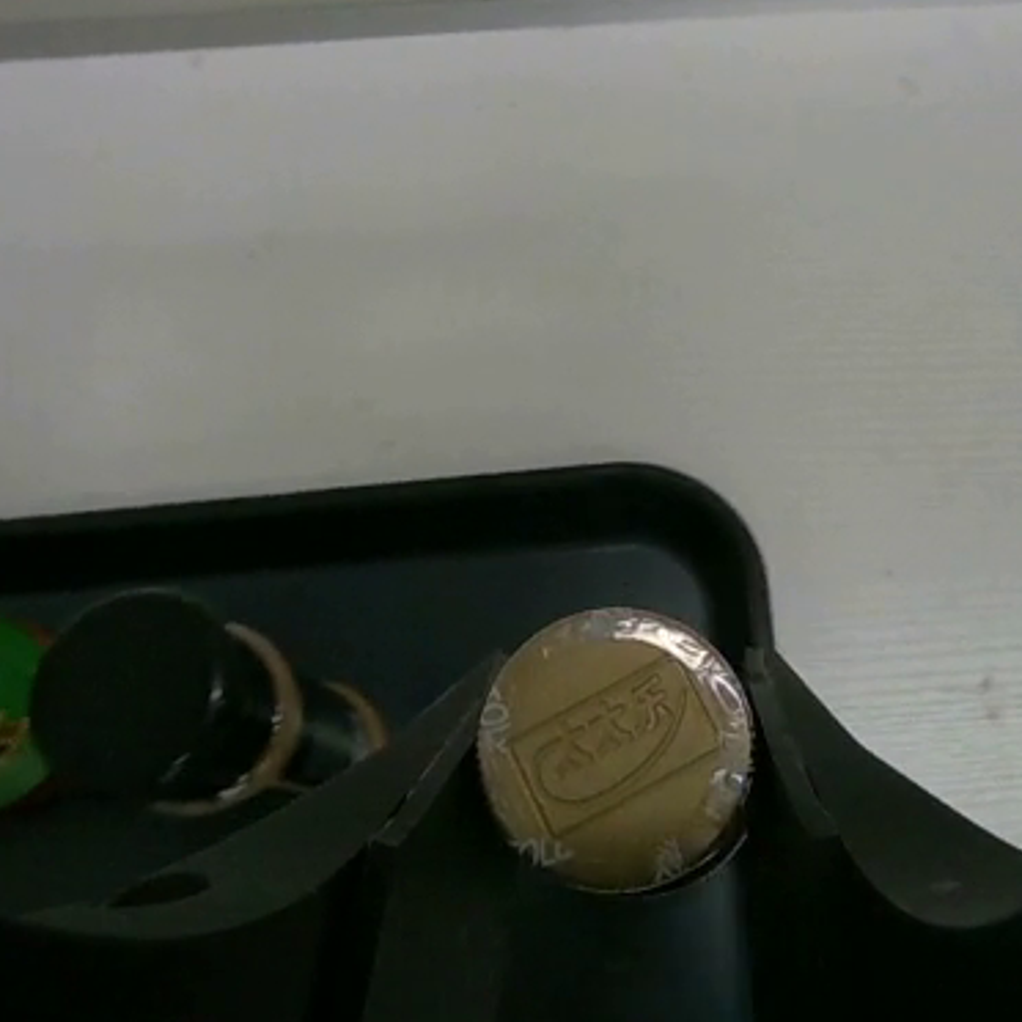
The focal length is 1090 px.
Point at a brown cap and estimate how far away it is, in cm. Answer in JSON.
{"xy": [614, 751], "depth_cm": 10.3}
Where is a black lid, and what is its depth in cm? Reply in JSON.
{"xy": [149, 701], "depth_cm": 19.9}
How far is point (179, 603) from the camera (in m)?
0.21
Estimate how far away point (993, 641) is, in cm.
30.5
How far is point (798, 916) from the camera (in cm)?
9.3
